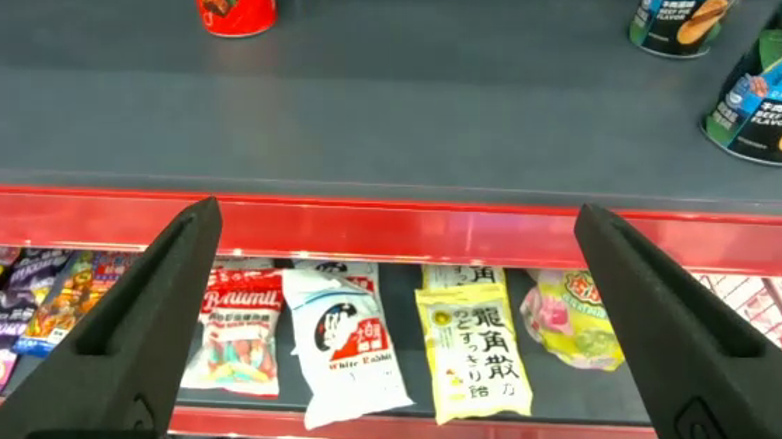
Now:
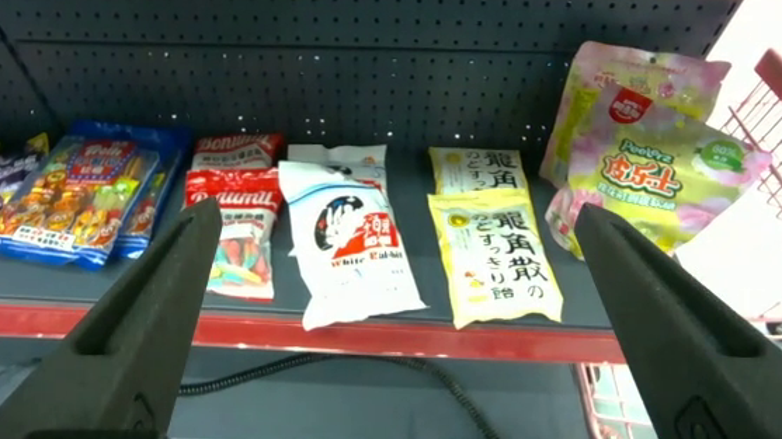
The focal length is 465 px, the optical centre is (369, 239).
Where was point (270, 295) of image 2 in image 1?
[275, 391]
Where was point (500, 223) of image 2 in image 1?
[478, 321]
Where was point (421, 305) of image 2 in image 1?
[409, 401]
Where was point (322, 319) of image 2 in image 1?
[321, 421]
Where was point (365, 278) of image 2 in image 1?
[359, 380]
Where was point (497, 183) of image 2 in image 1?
[477, 277]
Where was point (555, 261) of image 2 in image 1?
[527, 356]
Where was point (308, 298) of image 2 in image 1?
[309, 395]
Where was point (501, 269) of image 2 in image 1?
[478, 367]
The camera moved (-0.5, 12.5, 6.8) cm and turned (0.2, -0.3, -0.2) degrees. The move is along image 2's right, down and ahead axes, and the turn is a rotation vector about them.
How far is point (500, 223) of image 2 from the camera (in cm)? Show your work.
In image 1: (478, 321)
Lens distortion: small
With the camera's turn undone = (478, 321) rotated by (-0.2, 0.3, 0.2) degrees = (480, 323)
Shift in y = 323 - 223 = 100 px
Pixels from centre = 323 - 239 = 84 px
Depth = (focal length * move down - pixels from centre * move ahead) / shift = (465 * 12.5 - 84 * 6.8) / 100 = (5812.5 - 571.2) / 100 = 5241.3 / 100 = 52.4 cm
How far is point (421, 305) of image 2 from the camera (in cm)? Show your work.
In image 1: (409, 401)
Lens distortion: small
With the camera's turn undone = (409, 401) rotated by (-0.2, 0.3, 0.2) degrees = (411, 403)
Shift in y = 403 - 305 = 98 px
Pixels from centre = 403 - 239 = 164 px
Depth = (focal length * move down - pixels from centre * move ahead) / shift = (465 * 12.5 - 164 * 6.8) / 98 = (5812.5 - 1115.2) / 98 = 4697.3 / 98 = 47.9 cm
